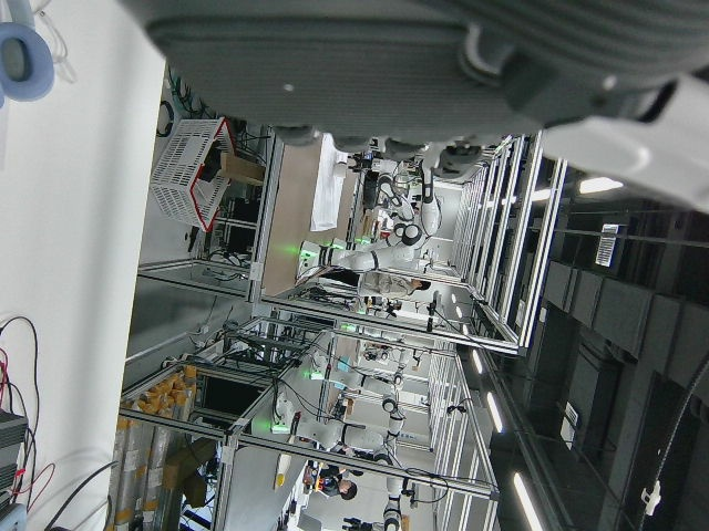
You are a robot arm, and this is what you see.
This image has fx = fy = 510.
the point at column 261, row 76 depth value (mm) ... 101
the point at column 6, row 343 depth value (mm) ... 874
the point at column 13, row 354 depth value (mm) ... 890
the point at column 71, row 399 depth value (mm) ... 998
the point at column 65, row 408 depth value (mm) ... 989
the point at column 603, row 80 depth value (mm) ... 80
